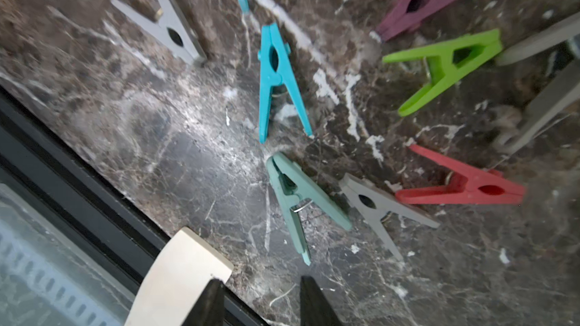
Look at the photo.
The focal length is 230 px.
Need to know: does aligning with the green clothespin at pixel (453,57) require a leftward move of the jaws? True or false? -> false
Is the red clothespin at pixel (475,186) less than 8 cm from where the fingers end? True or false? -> false
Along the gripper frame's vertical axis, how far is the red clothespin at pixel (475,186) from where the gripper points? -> up 2.6 cm
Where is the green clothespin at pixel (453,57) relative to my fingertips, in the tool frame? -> right 9.4 cm; up 8.0 cm; forward 5.9 cm
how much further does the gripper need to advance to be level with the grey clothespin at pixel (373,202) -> roughly 4.0 cm
